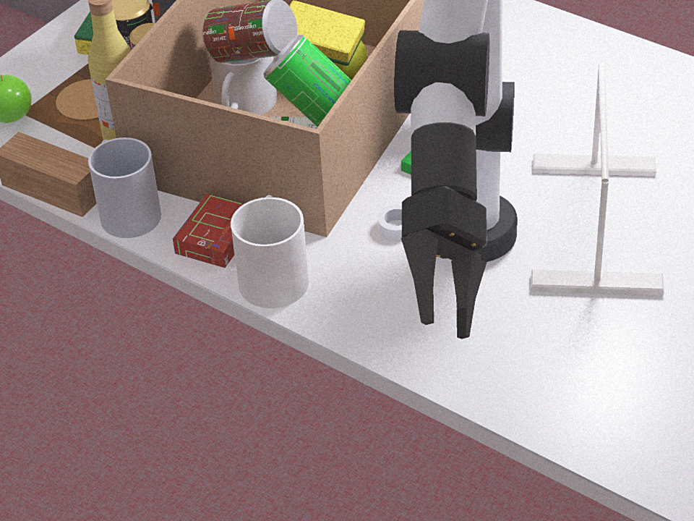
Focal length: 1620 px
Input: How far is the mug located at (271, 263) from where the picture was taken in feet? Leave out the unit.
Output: 6.3
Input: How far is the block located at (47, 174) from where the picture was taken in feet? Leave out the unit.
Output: 6.9
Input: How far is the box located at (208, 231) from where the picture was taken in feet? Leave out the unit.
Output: 6.7
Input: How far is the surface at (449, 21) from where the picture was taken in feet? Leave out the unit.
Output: 5.2
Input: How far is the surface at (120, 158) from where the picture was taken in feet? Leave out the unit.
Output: 6.9
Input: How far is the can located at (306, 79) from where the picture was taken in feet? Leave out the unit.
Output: 6.7
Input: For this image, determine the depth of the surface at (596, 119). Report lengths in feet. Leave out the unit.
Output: 6.8
